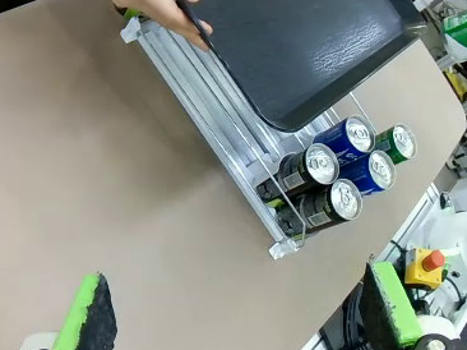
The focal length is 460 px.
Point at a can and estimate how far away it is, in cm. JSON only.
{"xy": [348, 137], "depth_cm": 55.5}
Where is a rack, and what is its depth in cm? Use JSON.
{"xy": [249, 148], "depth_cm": 64.8}
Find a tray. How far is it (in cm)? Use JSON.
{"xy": [303, 15], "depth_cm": 51.9}
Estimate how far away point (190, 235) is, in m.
0.570
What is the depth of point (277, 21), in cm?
49.4
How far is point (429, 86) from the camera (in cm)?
95.7
